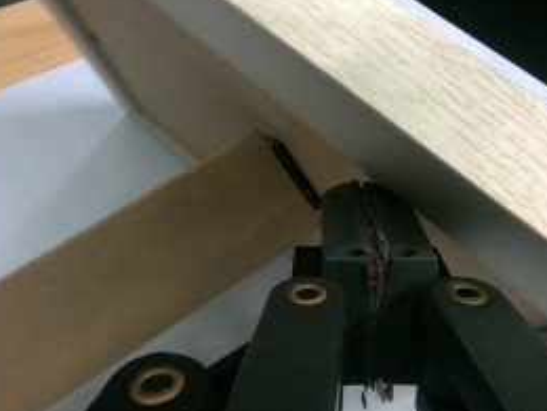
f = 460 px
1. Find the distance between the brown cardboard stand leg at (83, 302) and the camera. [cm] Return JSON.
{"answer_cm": 17.9}
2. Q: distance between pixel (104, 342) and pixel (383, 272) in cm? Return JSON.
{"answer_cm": 16.0}
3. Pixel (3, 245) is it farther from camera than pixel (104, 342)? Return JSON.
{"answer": true}
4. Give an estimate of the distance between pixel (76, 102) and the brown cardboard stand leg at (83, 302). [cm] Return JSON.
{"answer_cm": 17.4}
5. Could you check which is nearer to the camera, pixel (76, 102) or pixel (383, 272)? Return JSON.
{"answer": "pixel (383, 272)"}
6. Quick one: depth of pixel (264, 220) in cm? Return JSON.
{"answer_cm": 22.1}
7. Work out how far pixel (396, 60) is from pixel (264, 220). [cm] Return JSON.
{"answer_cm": 13.2}
